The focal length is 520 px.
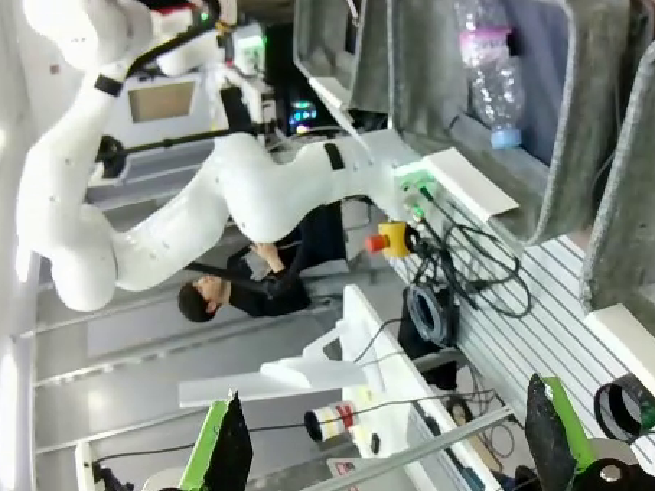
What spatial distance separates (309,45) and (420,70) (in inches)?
13.38

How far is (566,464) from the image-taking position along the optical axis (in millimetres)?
104

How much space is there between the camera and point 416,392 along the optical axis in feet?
3.369

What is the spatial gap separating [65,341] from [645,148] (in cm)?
389.2

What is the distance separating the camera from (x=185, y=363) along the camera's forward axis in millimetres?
3419

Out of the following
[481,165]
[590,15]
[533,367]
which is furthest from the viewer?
[533,367]

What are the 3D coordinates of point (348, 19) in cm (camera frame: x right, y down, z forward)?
(3.0, -37.9, 83.1)

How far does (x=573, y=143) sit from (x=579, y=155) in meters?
0.015

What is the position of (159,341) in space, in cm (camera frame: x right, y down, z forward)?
(-117.8, 65.3, 351.3)

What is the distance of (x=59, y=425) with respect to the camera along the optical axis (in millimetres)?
2945

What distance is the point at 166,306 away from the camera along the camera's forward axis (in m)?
3.814

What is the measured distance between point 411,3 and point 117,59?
1.319 ft

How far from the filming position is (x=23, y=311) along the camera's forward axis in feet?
11.463

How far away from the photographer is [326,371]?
112.7 cm

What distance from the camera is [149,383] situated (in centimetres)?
326.3

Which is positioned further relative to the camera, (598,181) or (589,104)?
(598,181)

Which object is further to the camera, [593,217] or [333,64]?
[333,64]

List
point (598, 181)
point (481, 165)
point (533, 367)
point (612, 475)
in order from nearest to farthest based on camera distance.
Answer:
1. point (612, 475)
2. point (598, 181)
3. point (481, 165)
4. point (533, 367)

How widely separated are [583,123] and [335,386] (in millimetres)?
835

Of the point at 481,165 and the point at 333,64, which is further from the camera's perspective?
the point at 333,64

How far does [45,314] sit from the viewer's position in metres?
3.680

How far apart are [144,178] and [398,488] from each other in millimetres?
4457

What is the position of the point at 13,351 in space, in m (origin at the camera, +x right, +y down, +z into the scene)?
(-2.175, 0.690, 3.143)
